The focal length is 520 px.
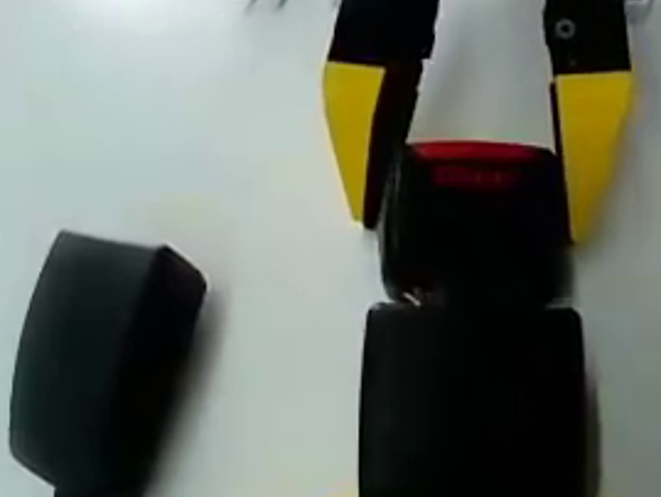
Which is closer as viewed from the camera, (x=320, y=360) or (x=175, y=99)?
(x=320, y=360)

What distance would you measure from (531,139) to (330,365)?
0.097 metres

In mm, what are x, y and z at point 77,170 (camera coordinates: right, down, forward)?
(-108, -32, 200)

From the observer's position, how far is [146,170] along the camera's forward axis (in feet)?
0.619

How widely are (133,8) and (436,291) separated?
0.244 meters

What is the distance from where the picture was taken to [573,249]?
0.138 metres

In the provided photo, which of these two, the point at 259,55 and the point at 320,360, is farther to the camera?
the point at 259,55

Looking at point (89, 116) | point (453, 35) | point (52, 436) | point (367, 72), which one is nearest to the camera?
point (52, 436)

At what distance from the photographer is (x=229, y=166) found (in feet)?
0.590

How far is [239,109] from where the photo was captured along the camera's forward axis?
0.193 m

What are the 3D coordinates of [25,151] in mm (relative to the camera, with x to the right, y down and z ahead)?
(-150, -46, 218)

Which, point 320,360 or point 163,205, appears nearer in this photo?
point 320,360

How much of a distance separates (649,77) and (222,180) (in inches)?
6.41

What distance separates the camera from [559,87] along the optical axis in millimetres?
121

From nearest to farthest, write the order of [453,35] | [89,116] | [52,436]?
[52,436], [453,35], [89,116]

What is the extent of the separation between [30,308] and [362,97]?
11.5 cm

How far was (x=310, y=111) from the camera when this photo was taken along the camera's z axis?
184 millimetres

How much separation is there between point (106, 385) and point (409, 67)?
0.122m

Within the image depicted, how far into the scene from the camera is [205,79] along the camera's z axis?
208 millimetres

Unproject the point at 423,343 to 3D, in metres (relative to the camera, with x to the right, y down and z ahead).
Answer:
(0.018, 0.019, 0.101)

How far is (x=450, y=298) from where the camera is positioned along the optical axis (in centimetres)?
11.7

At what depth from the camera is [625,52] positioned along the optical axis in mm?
113

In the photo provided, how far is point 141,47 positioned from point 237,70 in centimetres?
6.8
